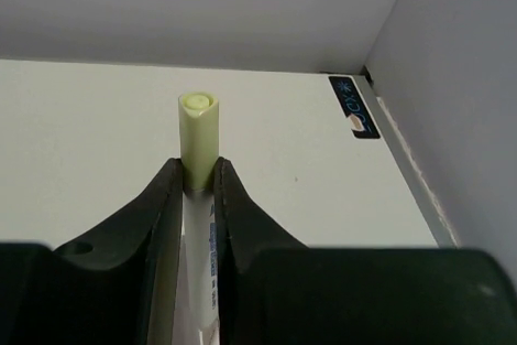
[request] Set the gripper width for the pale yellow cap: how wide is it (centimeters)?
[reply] 1.2 centimeters.
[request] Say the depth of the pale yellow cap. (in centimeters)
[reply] 13.4 centimeters.
